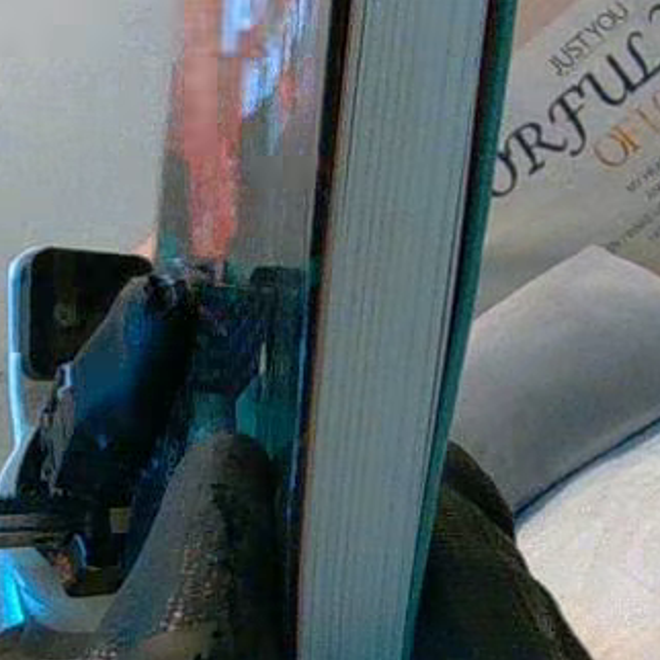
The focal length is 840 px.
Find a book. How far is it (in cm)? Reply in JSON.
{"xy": [339, 78], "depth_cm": 6.1}
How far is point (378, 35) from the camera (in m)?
0.061
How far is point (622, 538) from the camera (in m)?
0.655
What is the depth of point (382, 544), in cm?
6.5
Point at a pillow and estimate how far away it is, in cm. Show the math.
Location: (589, 320)
Edge pixels: (538, 277), (633, 432)
Apparent span = √((633 − 538)² + (432 − 277)²) = 182 px
Physical span ≈ 17.6 cm
Distance from the camera = focal length × physical span ÷ apparent span = 840 × 17.6 ÷ 182 = 81.2 cm
